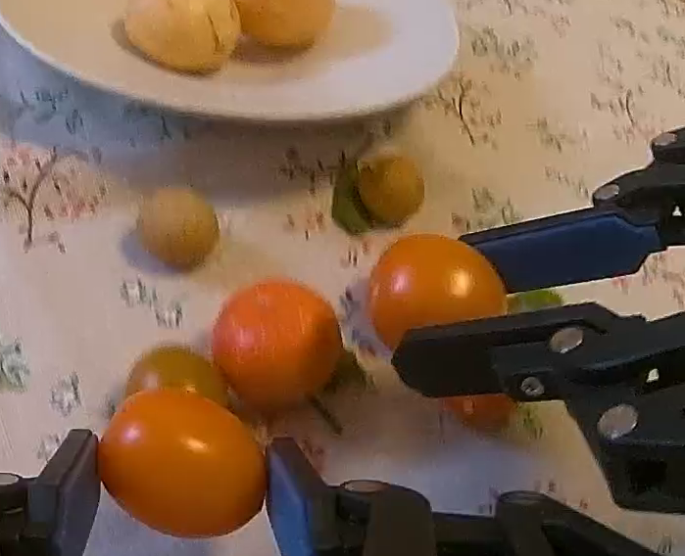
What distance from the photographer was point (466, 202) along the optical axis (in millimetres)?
302

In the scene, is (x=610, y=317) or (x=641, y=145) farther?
(x=641, y=145)

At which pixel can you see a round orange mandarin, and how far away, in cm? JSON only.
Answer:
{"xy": [278, 345], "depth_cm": 20.4}

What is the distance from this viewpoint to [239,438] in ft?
0.486

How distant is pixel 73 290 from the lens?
0.229 m

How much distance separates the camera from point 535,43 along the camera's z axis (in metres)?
0.415

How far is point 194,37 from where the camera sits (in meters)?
0.288

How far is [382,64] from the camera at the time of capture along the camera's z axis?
31.3 cm

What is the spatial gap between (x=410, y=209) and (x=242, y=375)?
111 mm

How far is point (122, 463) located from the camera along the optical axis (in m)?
0.141

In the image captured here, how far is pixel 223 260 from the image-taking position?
25.5 cm

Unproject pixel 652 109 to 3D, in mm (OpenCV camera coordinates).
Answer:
(191, -99, 405)

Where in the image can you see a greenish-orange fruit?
(177, 372)

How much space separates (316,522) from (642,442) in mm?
53

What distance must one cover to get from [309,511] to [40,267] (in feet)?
0.520

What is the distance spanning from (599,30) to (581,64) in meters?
0.067

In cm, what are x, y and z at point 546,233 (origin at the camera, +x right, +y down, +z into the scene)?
(5.2, -1.1, 18.1)

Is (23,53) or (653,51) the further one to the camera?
(653,51)

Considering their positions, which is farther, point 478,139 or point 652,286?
point 478,139
